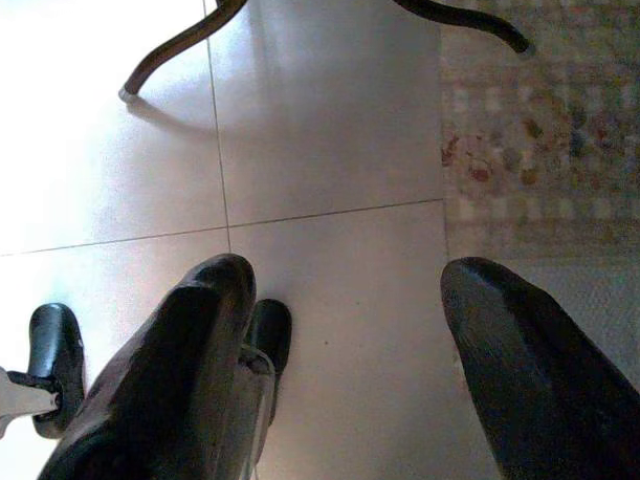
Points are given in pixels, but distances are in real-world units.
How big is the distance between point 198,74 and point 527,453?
2.231 ft

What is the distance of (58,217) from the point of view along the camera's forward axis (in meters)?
0.64

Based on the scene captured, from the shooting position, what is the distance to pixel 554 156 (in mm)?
659

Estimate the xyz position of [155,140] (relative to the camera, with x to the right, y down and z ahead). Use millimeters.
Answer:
(-251, -151, 641)

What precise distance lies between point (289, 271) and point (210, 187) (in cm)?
17.7

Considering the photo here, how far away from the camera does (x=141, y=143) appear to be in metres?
0.64

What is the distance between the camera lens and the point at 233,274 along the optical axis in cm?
9.1

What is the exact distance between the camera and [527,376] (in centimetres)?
6.7

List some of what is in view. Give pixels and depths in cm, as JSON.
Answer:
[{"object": "tiled floor", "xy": [328, 125], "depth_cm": 64.5}]

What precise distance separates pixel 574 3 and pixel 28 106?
87.1 cm

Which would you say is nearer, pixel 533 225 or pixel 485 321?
pixel 485 321

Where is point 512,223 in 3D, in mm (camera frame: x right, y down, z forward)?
(299, -25, 654)

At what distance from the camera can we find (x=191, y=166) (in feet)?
2.10

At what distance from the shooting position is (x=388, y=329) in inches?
25.16

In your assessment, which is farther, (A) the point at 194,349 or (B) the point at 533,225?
(B) the point at 533,225

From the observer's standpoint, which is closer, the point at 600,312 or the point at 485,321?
the point at 485,321

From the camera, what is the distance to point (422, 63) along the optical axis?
657 millimetres

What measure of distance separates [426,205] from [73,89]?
0.57 meters
